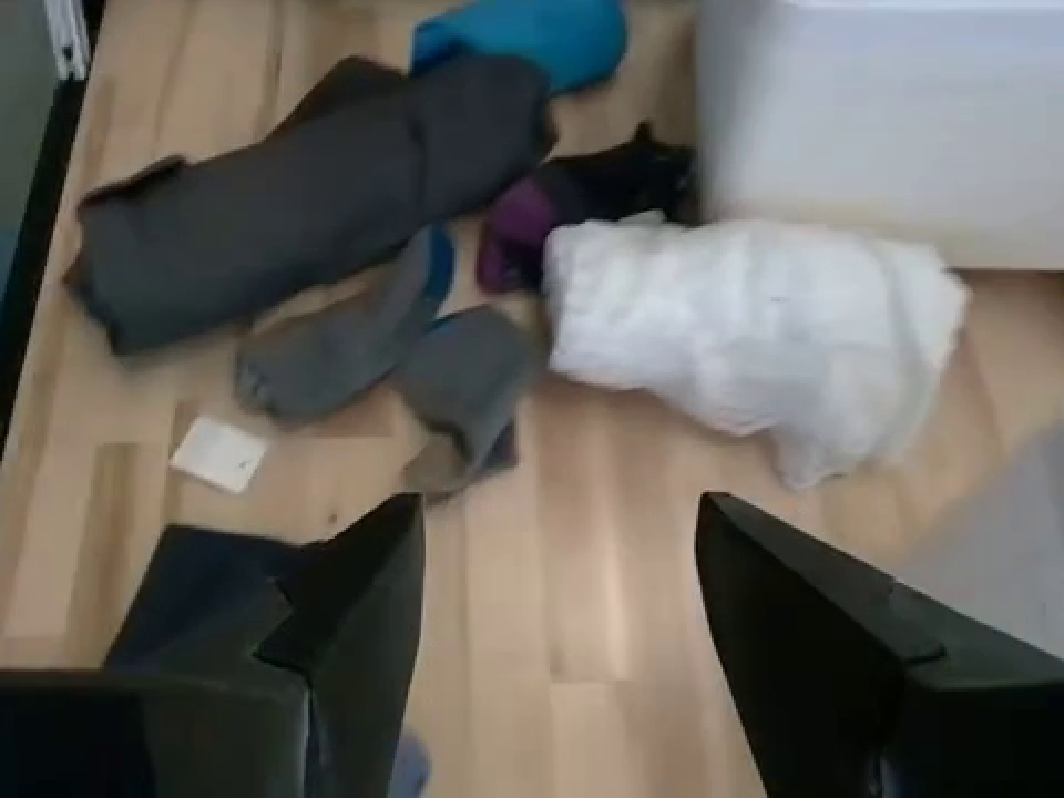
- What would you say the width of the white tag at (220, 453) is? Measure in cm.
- The span of the white tag at (220, 453) from edge to edge is 4.7 cm.
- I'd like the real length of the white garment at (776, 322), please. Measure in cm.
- The estimate for the length of the white garment at (776, 322) is 22.3 cm.
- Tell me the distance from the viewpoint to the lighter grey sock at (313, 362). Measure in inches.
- The lighter grey sock at (313, 362) lies at roughly 17.1 in from the camera.
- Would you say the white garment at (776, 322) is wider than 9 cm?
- Yes
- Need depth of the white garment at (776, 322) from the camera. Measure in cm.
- Measured from the camera, the white garment at (776, 322) is 39.3 cm away.
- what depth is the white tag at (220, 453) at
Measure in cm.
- From the lens, the white tag at (220, 453) is about 43.0 cm away.
